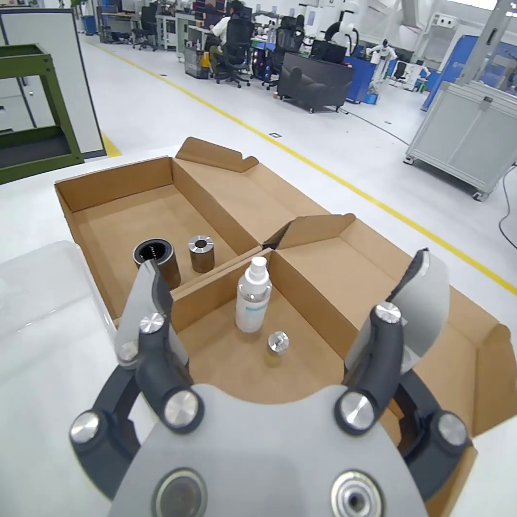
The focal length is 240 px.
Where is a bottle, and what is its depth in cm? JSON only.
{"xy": [254, 284], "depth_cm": 25.7}
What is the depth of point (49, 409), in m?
0.24
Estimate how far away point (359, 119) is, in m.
3.78
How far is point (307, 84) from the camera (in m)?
3.22
